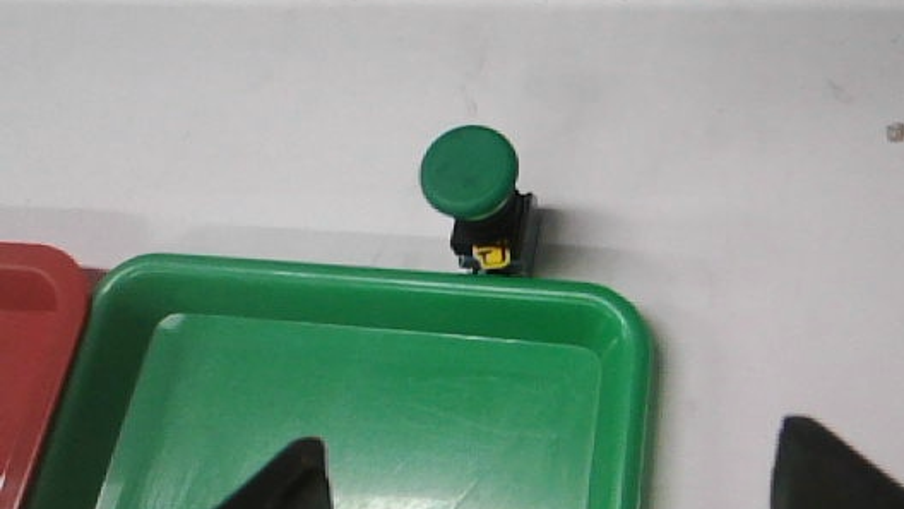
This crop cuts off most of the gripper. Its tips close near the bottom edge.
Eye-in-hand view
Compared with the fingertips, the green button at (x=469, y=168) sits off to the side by 32 mm to the left.
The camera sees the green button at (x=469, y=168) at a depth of 316 mm.
